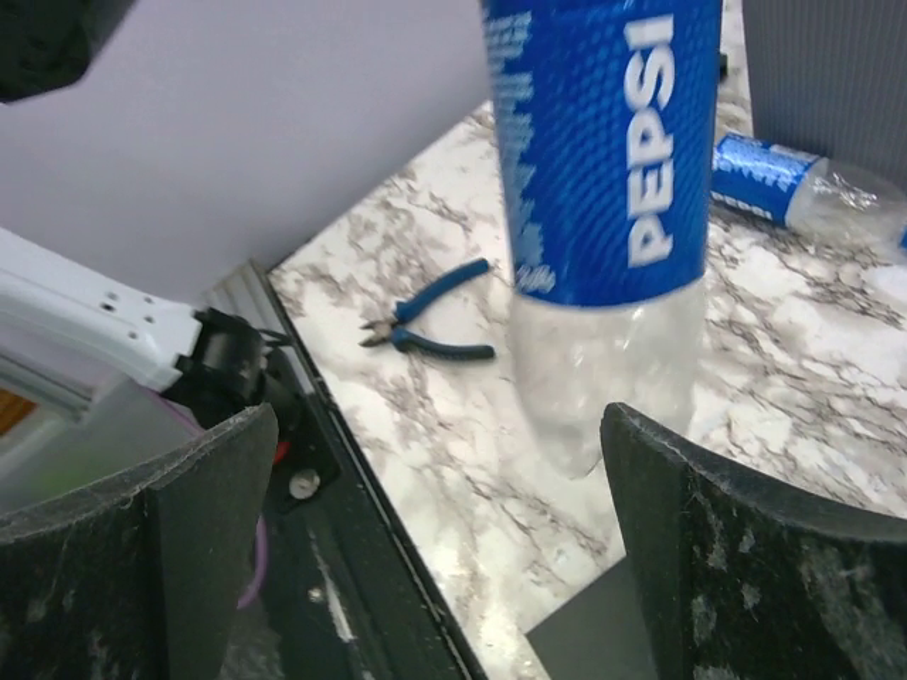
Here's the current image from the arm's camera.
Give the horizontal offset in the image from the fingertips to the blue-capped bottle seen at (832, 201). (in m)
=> right 0.288
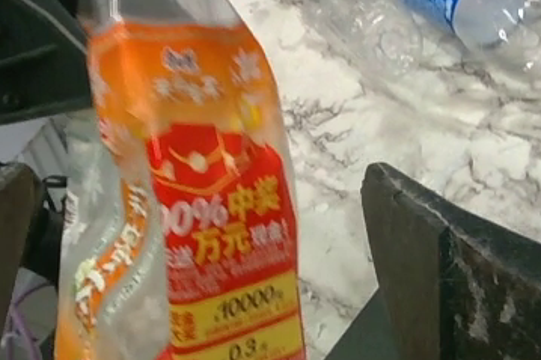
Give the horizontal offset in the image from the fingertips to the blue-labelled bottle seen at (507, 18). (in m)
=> right 0.194
